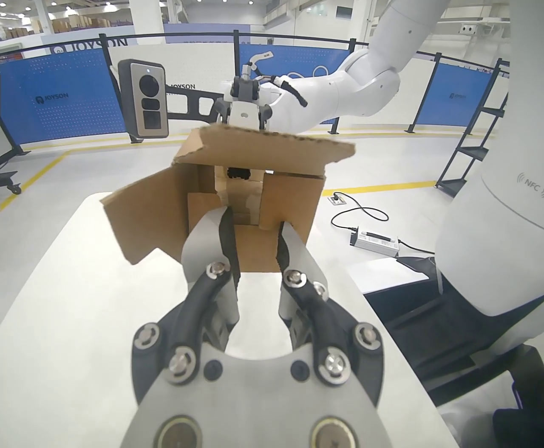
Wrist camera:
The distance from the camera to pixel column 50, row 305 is 1 ft.
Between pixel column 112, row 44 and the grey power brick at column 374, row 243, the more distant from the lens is pixel column 112, row 44.
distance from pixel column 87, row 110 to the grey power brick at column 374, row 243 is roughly 11 ft
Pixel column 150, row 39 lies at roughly 7 ft from the camera.
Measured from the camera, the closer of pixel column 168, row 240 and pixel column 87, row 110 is pixel column 168, row 240.
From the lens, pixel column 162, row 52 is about 7 ft away.
